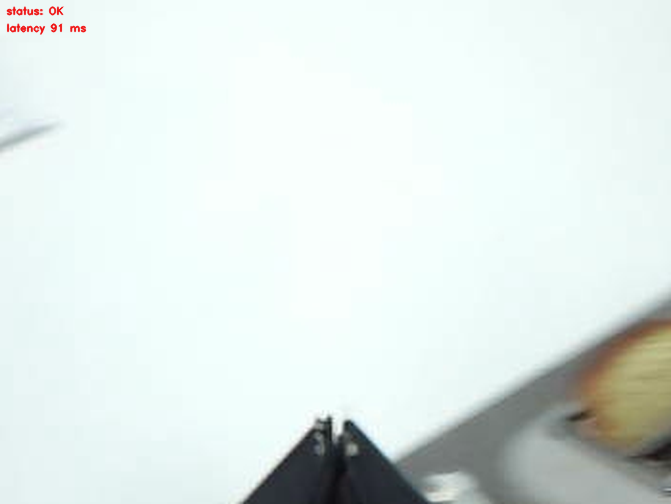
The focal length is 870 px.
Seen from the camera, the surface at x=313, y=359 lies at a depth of 91.0 centimetres.
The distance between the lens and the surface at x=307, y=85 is 86.5 centimetres.
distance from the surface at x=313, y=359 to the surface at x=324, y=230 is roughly 13.6 centimetres
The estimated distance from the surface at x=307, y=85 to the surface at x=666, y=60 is 45.3 centimetres.
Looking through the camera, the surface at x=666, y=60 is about 103.4 centimetres away.
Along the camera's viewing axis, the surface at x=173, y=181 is 82.5 centimetres out.
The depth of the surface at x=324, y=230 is 89.4 centimetres.
